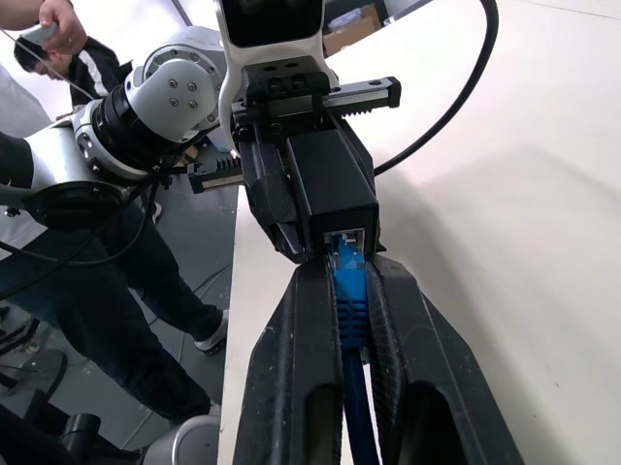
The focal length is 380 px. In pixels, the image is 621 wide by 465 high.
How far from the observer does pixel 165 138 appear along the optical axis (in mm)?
254

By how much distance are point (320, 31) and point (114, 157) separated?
179 millimetres

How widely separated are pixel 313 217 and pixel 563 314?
0.147 meters

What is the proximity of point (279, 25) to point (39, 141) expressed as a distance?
0.212 meters

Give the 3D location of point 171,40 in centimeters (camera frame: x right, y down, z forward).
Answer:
(-7.9, -11.4, 22.5)

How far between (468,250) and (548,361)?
0.075m

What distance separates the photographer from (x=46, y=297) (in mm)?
643

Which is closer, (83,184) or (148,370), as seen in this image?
(83,184)

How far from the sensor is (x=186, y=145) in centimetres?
27.3

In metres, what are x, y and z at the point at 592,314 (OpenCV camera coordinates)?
(0.127, 0.037, 0.168)

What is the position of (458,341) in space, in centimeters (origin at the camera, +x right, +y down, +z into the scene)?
(2.6, 1.9, 6.5)

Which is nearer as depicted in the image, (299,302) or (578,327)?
(299,302)

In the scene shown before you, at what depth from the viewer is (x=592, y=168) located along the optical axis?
0.224 m

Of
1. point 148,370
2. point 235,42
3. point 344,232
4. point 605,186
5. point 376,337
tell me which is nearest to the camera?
point 376,337

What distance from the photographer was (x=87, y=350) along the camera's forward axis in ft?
2.484

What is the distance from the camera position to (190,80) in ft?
0.737

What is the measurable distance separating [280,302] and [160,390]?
0.916 meters

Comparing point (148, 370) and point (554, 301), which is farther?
point (148, 370)

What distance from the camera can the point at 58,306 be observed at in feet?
2.183

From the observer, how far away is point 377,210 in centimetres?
9.6

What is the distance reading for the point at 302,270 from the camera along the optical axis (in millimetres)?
82

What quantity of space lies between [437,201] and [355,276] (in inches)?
7.82

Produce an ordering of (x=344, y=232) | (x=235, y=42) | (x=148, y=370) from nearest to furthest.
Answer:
(x=344, y=232), (x=235, y=42), (x=148, y=370)
